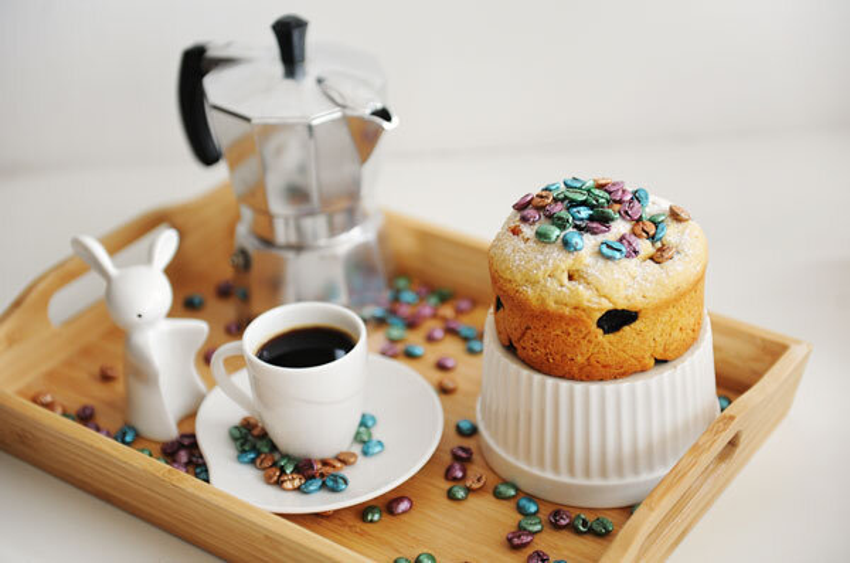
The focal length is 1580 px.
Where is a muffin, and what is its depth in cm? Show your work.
Position in the image: (597, 280)
Opposite edges: (492, 280), (704, 280)
Size in pixels = 704 - 492 = 212 px
Real size ≈ 10.0 cm
Depth = focal length · real size / size in pixels = 1580 · 10.0 / 212 = 74.5 cm
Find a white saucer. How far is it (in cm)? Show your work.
Position in the image: (366, 475)
Opposite edges: (207, 464), (442, 421)
Size in pixels = √((442 - 207)² + (464 - 421)²) = 239 px
Real size ≈ 12.1 cm
Depth = focal length · real size / size in pixels = 1580 · 12.1 / 239 = 80.0 cm
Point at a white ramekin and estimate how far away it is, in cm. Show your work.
Position in the image: (594, 426)
Opposite edges: (480, 434), (718, 411)
Size in pixels = √((718 - 480)² + (434 - 411)²) = 239 px
Real size ≈ 11.5 cm
Depth = focal length · real size / size in pixels = 1580 · 11.5 / 239 = 76.0 cm
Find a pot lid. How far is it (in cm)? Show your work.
Position in the image: (295, 80)
Opposite edges: (204, 81), (383, 78)
Size in pixels = √((383 - 204)² + (81 - 78)²) = 179 px
Real size ≈ 9.8 cm
Depth = focal length · real size / size in pixels = 1580 · 9.8 / 179 = 86.5 cm
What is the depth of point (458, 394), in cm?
85.5
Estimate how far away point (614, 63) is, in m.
1.123
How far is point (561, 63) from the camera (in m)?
1.125
